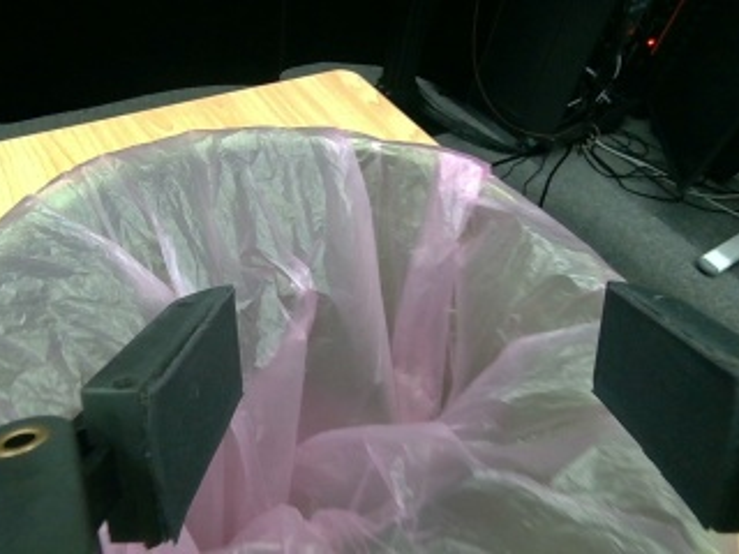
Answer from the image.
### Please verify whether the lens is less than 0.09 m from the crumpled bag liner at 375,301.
nope

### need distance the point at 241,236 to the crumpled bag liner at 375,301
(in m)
0.06 m

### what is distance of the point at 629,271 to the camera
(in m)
1.45 m

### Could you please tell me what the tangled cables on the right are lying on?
The cables are lying on the grey floor.

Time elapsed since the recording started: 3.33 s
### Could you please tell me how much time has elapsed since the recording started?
3.33 s

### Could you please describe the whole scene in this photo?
Two black gripper jaws are held open above a bin lined with a thin, translucent pink plastic bag. A light wood-grain surface is behind the bin, and tangled cables lie on a grey floor to the right. The background is mostly dark, with a small red light near the top right.

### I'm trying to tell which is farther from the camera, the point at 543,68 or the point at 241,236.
the point at 543,68

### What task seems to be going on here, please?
The open gripper is over a lined bin, perhaps to drop something in or handle the bag.

